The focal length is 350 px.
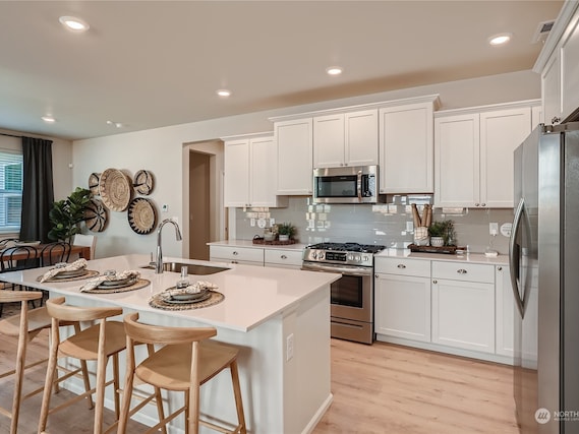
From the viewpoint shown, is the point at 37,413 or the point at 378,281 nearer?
the point at 37,413

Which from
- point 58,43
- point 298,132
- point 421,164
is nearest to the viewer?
point 58,43

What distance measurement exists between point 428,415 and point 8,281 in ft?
9.29

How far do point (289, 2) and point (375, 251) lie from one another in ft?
7.74

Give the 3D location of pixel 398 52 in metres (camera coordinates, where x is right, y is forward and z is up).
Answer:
(0.88, 2.86, 1.34)

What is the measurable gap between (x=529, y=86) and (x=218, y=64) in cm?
286

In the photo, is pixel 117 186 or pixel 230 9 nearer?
pixel 230 9

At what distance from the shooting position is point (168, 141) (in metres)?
5.42

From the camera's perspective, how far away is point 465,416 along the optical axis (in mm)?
2285

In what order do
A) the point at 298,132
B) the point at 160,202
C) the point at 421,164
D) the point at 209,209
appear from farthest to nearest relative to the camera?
the point at 209,209
the point at 160,202
the point at 298,132
the point at 421,164

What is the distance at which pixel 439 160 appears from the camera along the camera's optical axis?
336 cm

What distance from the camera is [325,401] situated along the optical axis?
229cm

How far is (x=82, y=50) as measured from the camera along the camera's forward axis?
9.18 feet

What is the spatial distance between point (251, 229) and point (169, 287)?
110 inches

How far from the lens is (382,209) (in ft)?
13.0

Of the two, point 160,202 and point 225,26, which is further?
point 160,202

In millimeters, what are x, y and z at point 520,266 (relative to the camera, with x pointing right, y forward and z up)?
(1273, 1949, -275)

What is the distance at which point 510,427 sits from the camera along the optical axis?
216 centimetres

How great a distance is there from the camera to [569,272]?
4.50ft

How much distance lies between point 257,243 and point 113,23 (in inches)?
105

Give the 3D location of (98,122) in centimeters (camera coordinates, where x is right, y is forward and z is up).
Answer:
(-284, 515, 140)

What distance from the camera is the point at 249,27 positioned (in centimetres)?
247

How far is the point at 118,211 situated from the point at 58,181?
59.5 inches
